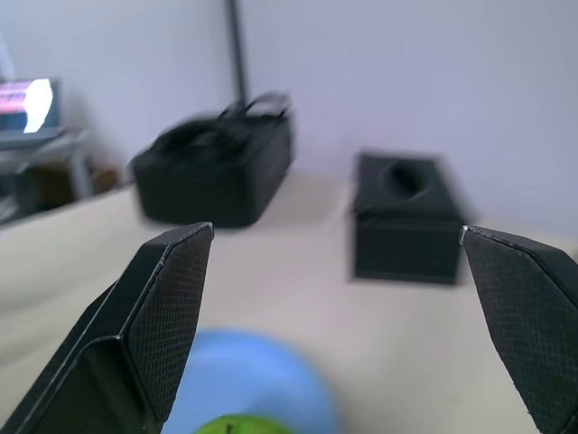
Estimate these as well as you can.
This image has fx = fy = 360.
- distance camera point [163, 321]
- Roughly 6.9 centimetres.
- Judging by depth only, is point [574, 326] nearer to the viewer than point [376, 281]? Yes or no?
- Yes.
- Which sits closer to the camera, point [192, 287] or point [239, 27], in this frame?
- Point [192, 287].
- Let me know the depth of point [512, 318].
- Roughly 7.9 centimetres.
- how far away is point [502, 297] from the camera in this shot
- Roughly 8.3 centimetres.
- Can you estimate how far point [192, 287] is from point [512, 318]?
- Roughly 7.4 centimetres.
